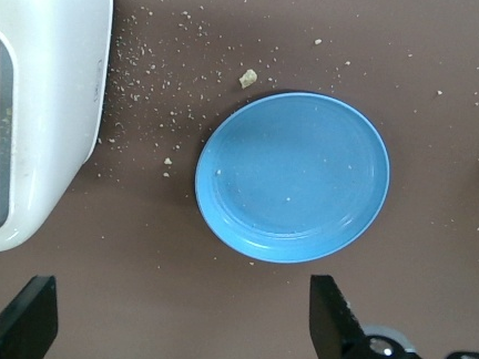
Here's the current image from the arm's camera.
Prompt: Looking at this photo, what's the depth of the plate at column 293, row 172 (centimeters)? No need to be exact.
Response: roughly 45cm

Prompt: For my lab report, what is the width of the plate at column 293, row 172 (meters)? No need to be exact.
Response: roughly 0.20m

